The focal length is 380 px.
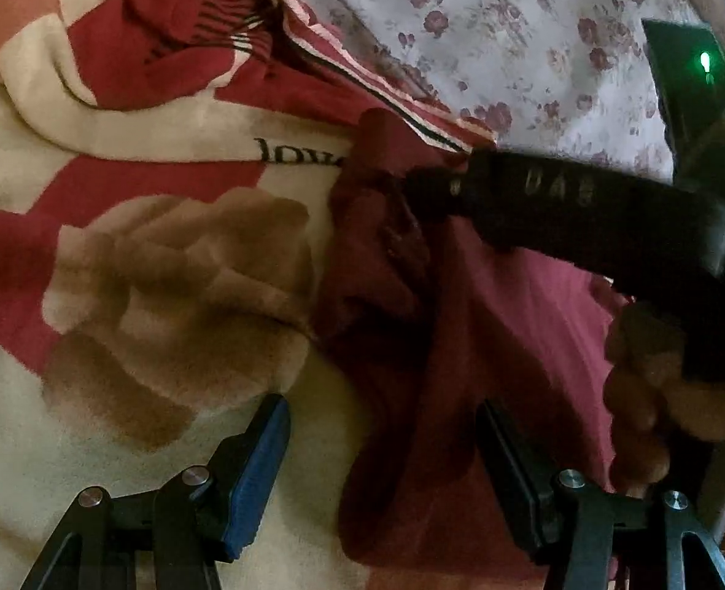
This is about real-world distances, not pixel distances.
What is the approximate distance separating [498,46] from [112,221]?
29.4cm

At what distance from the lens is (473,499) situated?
0.109 m

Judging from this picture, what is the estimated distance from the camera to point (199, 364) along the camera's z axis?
0.360ft

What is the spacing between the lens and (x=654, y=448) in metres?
0.096

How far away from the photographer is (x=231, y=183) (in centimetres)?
15.9

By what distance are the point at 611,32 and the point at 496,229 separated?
312 mm

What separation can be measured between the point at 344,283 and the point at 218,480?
74 mm

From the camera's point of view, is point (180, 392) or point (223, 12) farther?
point (223, 12)

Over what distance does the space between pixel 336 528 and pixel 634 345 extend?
0.120m

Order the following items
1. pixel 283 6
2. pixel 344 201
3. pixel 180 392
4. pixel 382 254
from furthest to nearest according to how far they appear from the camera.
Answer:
pixel 283 6 → pixel 344 201 → pixel 382 254 → pixel 180 392

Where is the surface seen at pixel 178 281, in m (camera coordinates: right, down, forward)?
(-0.062, -0.005, 0.118)

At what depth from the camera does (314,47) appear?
22.5cm

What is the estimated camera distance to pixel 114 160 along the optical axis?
5.42 inches

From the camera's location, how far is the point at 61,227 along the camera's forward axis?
0.098m

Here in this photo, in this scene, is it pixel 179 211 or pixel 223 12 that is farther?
pixel 223 12

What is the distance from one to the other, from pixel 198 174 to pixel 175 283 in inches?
2.53

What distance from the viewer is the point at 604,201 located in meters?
0.083

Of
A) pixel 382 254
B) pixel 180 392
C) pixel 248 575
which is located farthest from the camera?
pixel 382 254

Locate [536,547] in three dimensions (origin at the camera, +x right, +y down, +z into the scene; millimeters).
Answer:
(34, 50, 57)

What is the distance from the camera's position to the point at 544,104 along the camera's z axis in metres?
0.266

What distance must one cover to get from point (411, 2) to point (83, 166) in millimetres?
253

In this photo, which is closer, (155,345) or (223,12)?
(155,345)

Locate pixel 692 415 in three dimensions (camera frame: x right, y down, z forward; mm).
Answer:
(110, 39, 86)
